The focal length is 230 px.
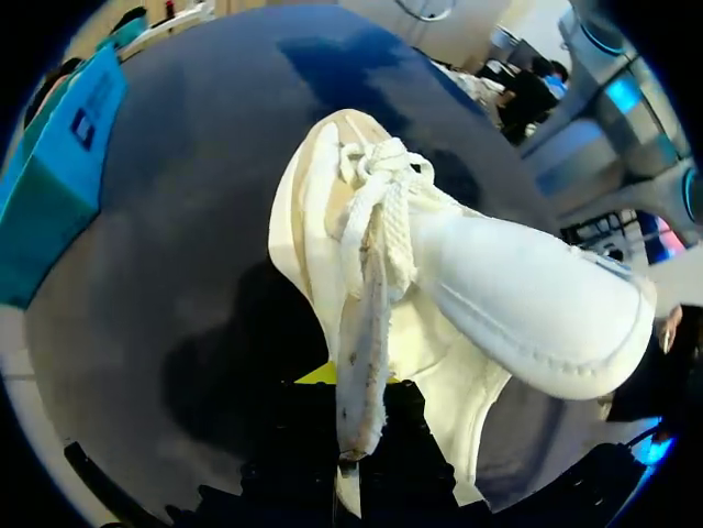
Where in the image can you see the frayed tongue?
[367,298]

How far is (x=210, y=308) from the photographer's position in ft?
0.536

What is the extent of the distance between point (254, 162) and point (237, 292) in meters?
0.127

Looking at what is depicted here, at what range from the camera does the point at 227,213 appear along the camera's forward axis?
183mm

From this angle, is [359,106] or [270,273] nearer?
[270,273]

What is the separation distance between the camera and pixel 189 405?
13.8 cm

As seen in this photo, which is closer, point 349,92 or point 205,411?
point 205,411

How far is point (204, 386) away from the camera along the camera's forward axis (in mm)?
147

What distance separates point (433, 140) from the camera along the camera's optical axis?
0.260 m

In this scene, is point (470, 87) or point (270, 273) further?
point (470, 87)

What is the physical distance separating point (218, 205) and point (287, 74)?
0.233 m

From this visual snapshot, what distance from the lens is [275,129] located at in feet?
0.696

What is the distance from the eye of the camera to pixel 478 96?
1.352 meters

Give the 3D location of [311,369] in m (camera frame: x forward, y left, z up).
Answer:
(0.171, 0.030, -0.079)

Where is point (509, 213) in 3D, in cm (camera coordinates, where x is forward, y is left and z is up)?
(26.5, -22.5, 7.8)

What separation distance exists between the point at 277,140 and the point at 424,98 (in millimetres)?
252

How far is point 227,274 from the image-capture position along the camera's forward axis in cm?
17.3

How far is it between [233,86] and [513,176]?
0.452 meters
